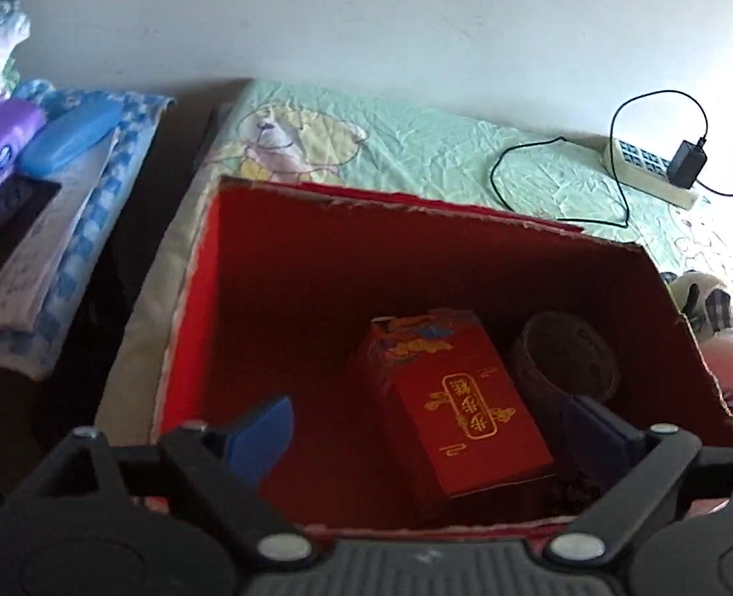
The red packet at (464, 411) nearer to the lens than the tape roll at (565, 358)? True or false?
Answer: true
What's the depth of the point at (320, 394) in this frame? Answer in millimetres. A rough figure will do.
Answer: 339 millimeters
The point at (628, 514) vs the point at (365, 25), which is nearer the lens?
Answer: the point at (628, 514)
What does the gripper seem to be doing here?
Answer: Reaching into an open container
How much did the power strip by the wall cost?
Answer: I can't tell its price from the photo.
What is the distance between the camera and the open red box at (256, 264)? Answer in millimetres. A rough figure will do.
Answer: 320 millimeters
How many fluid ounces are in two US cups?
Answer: 16 fluid ounces
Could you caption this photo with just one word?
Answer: Unpacking
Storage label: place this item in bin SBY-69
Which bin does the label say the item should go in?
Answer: It should go in bin SBY-69.
